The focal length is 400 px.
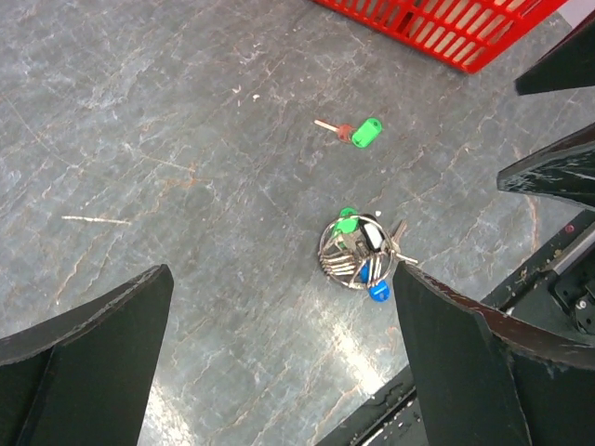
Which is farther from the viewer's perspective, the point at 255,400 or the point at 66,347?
the point at 255,400

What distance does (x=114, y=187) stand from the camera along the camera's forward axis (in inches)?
16.76

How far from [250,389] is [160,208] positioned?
8.24 inches

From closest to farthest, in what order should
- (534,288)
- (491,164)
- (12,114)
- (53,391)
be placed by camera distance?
(53,391) → (12,114) → (534,288) → (491,164)

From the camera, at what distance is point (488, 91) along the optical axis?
0.558 meters

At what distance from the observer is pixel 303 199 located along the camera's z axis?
1.513ft

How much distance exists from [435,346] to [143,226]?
370mm

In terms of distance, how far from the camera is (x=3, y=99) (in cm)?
43.1

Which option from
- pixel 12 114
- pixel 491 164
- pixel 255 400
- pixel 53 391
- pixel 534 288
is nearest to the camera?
pixel 53 391

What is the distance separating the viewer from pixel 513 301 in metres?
0.475

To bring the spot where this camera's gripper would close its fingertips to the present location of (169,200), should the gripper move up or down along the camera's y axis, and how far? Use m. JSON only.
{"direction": "up", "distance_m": 0.044}

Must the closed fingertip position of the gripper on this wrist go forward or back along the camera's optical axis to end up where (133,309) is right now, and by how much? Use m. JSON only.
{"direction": "back", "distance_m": 0.040}

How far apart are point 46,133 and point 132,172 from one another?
103 mm

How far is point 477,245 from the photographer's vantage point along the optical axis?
19.11 inches

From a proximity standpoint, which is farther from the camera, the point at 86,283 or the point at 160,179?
the point at 160,179

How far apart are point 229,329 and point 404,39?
433 millimetres

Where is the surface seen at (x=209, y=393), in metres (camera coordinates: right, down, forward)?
(-0.085, 0.165, 0.385)

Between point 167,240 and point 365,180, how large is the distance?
23.7cm

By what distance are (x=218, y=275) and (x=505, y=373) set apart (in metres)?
0.365

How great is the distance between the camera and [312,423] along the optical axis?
395mm

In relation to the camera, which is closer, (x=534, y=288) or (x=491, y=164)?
(x=534, y=288)

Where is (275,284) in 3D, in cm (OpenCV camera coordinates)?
(-2.3, 6.6, 42.7)

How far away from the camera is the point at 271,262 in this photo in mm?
434

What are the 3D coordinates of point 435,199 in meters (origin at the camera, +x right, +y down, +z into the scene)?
(0.168, -0.029, 0.494)

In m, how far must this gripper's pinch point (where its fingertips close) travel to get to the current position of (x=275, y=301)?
0.281

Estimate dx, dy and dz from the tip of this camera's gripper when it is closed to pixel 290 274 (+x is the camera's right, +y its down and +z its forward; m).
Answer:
(-0.002, 0.037, 0.284)

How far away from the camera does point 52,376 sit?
71 mm
